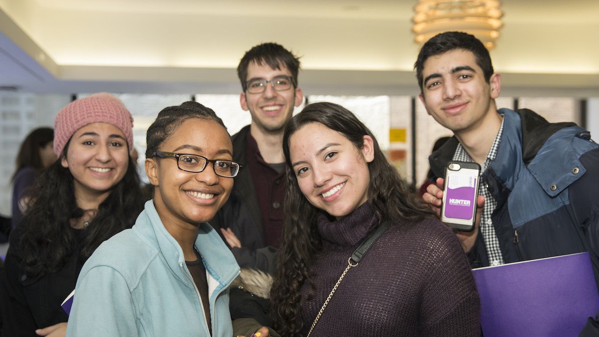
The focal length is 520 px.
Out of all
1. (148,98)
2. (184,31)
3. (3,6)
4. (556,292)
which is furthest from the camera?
(148,98)

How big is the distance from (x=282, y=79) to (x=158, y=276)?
147 centimetres

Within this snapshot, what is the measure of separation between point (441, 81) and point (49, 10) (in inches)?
257

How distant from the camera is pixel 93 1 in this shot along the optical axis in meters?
6.86

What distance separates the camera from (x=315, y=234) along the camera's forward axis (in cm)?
184

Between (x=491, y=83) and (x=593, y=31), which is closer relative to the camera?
(x=491, y=83)

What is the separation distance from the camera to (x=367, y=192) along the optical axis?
1.73 meters

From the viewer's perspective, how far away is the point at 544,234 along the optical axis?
173 cm

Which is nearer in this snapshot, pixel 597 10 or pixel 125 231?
pixel 125 231

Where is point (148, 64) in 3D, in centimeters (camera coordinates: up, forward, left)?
(147, 736, 214)

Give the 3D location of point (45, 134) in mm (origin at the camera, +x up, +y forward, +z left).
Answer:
(312, 4743, 2322)

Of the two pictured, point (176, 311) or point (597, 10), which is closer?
point (176, 311)

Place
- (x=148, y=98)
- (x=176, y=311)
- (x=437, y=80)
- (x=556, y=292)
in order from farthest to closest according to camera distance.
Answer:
1. (x=148, y=98)
2. (x=437, y=80)
3. (x=556, y=292)
4. (x=176, y=311)

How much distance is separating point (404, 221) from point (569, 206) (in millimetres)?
545

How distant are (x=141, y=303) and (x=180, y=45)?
6.64 metres

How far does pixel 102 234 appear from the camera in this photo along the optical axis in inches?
78.4

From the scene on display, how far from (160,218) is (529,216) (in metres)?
1.20

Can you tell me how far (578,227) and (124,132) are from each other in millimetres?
1712

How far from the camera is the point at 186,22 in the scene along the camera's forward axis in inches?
294

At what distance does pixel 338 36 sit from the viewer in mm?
7840

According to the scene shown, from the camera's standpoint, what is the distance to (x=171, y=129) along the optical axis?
1474 mm

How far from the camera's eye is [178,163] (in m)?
1.43

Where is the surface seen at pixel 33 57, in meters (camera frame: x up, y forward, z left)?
(1.18, 5.53, 2.82)
